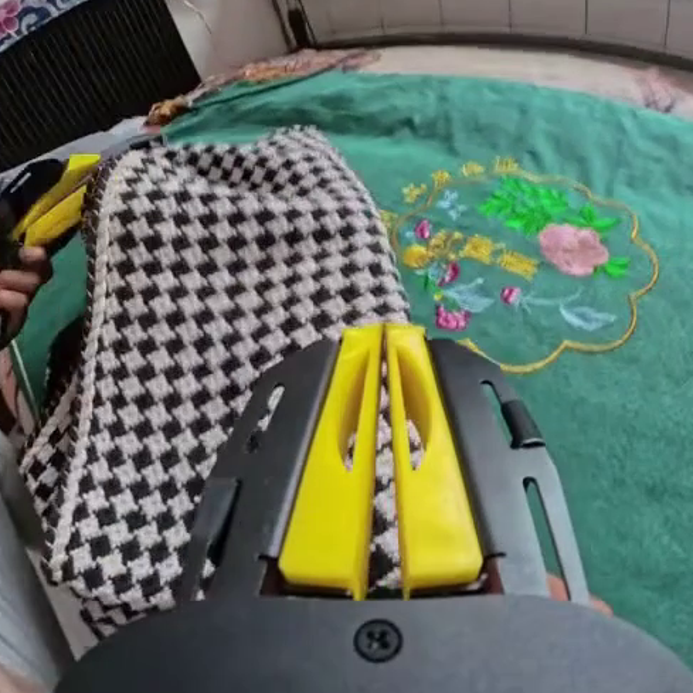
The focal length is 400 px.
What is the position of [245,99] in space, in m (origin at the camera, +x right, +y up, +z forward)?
(-0.264, 0.605, 0.873)

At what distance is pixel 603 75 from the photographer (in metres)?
0.577

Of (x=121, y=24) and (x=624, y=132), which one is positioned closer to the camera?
(x=624, y=132)

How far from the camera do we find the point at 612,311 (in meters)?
0.303

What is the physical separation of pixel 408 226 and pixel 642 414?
0.318 meters

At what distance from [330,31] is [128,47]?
0.856 meters

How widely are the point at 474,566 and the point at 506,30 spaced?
62.30 inches

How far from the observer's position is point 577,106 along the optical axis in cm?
47.8

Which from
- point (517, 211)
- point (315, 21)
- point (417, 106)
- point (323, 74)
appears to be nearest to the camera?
point (517, 211)

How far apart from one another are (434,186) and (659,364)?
13.44 inches

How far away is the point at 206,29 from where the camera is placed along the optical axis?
1189 mm

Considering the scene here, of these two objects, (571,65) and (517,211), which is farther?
(571,65)

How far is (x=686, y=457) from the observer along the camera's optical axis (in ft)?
0.705

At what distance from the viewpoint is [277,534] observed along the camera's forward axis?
0.221 ft

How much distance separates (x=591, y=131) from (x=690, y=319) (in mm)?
334

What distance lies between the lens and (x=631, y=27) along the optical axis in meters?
0.785

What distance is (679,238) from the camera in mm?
317

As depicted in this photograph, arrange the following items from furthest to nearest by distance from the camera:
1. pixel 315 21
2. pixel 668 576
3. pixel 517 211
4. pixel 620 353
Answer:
pixel 315 21, pixel 517 211, pixel 620 353, pixel 668 576

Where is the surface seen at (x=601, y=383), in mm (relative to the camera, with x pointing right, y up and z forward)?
(199, -30, 272)

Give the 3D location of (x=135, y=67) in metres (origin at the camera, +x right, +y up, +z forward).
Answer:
(-0.722, 0.898, 1.034)

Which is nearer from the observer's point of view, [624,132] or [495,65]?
[624,132]

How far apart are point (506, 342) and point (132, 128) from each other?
1207 mm

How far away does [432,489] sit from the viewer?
0.237ft
